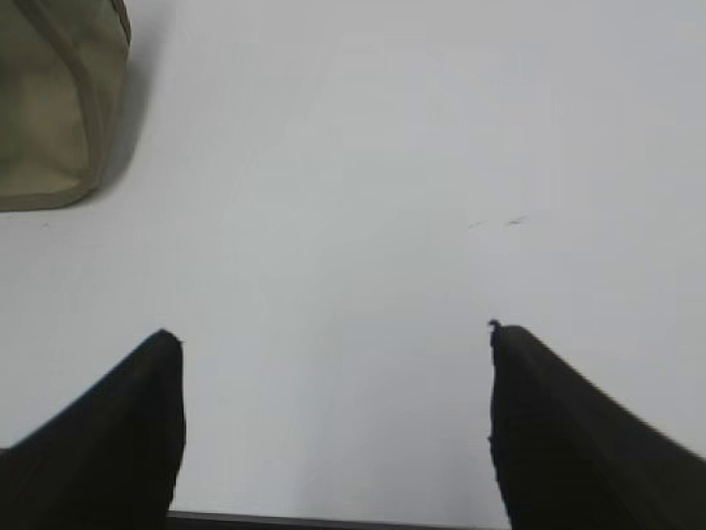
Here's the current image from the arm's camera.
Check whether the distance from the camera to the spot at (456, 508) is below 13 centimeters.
Nope

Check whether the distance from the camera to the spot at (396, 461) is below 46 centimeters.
Yep

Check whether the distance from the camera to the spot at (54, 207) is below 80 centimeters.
Yep

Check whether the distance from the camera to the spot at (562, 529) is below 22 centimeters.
Yep

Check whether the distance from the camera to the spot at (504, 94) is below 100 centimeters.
Yep

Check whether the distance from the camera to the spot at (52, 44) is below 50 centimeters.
Yep

